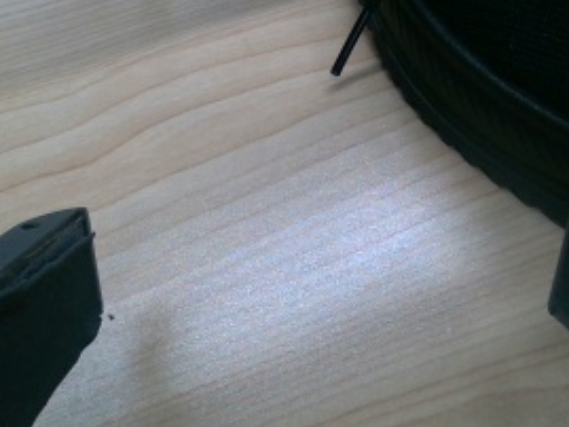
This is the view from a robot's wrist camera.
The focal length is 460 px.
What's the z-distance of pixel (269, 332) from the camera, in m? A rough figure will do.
Pixel (269, 332) sits about 0.11 m away.
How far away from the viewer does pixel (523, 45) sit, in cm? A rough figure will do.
Maybe 11 cm.
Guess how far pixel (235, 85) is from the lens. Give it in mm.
147 mm.
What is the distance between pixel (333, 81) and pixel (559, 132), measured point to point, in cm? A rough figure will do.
~7 cm
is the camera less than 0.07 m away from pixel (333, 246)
nope
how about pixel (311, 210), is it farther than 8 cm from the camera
yep
